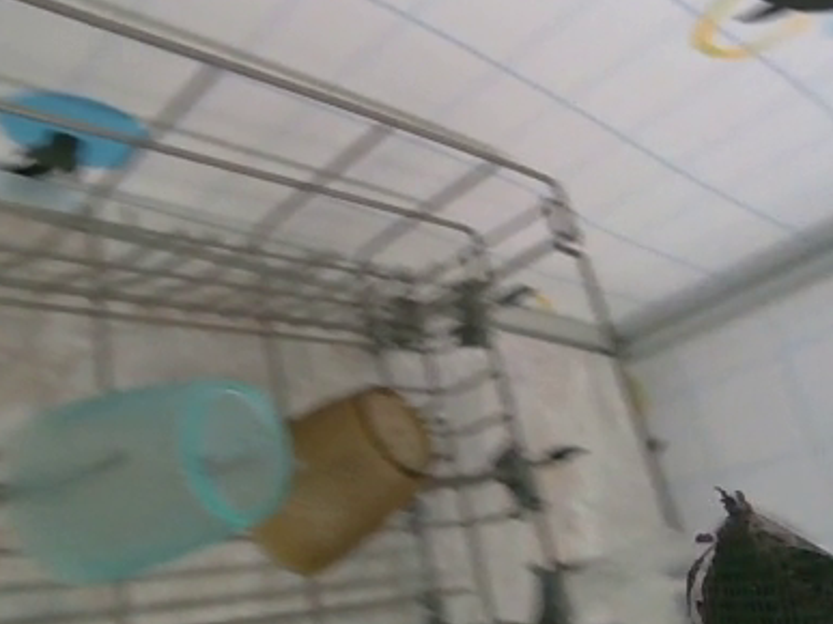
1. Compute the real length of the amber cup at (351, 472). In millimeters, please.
98mm.
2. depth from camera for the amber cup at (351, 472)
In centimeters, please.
I'd estimate 37.7cm.
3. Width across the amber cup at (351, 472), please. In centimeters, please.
6.5cm or so.
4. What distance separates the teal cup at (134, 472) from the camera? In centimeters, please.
I'd say 30.1cm.
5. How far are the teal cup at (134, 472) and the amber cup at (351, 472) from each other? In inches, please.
That's roughly 4.5in.
